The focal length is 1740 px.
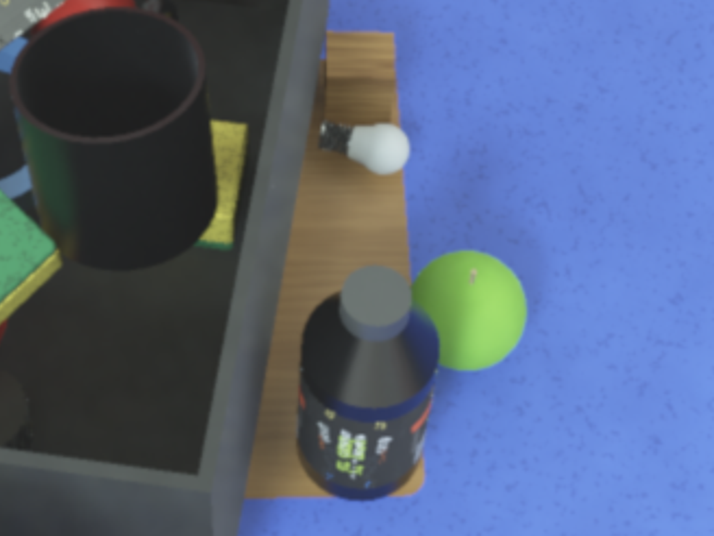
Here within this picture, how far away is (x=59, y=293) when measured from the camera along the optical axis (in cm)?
89.4

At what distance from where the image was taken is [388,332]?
73.9 centimetres

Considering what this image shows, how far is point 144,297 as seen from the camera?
35.25 inches

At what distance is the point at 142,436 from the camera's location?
854 millimetres

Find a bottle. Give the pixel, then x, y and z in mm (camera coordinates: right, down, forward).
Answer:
(366, 386), at (4, 51, 757)

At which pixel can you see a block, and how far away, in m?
(360, 77), 0.928 m

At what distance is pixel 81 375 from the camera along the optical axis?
34.25 inches

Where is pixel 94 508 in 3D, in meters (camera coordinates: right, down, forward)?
(-0.103, 0.094, 0.688)

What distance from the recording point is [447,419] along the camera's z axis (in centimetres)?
87.1

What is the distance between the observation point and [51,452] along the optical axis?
0.85 m

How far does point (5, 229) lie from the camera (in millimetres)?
775
